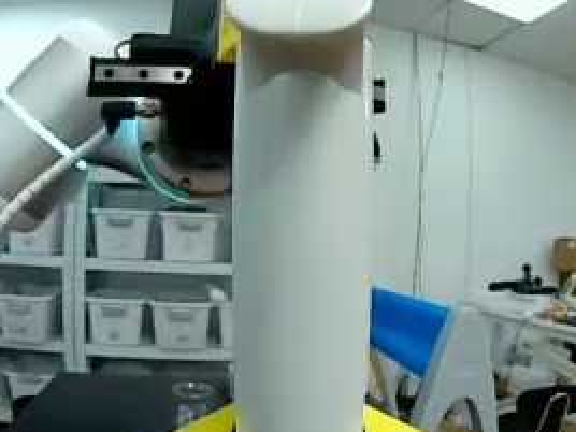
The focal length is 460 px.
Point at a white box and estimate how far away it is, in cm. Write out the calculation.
Pixel: (190, 231)
Edge pixels: (162, 235), (216, 235)
Apparent size = 216 - 162 = 54 px
Real size ~ 25.8 cm
Distance = focal length * real size / apparent size = 460 * 25.8 / 54 = 219.8 cm
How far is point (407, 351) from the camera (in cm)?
43.1
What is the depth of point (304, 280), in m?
0.075
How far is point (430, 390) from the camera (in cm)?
35.1
